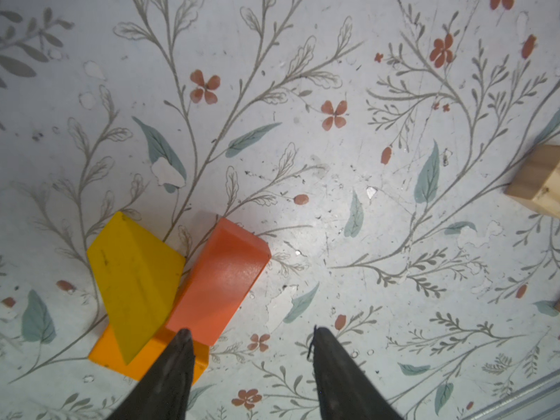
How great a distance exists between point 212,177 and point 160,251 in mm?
43

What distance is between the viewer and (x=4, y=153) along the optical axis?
0.092 meters

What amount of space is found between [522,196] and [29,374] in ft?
0.981

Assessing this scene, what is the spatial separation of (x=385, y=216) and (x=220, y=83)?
111mm

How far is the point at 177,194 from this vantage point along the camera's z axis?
11.4 cm

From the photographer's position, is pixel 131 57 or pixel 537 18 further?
pixel 537 18

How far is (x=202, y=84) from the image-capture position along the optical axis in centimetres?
10.2

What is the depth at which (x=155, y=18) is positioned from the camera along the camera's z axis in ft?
0.299

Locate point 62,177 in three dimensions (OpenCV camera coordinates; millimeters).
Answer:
(-101, -14, 100)

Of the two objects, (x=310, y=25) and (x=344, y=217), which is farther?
(x=344, y=217)

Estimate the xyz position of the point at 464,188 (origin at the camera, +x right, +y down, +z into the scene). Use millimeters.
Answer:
(106, -12, 149)

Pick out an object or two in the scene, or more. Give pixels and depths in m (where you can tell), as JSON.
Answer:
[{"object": "yellow wedge block", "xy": [136, 277], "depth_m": 0.097}, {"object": "flat orange block", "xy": [143, 359]}, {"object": "coral block", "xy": [227, 277], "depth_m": 0.117}]

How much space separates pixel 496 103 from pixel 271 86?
0.121 metres

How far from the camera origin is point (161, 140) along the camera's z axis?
0.344 ft

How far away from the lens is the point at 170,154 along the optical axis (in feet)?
0.353

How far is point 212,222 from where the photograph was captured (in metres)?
0.122

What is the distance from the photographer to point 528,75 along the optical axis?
135 millimetres

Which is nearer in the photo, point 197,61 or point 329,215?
point 197,61
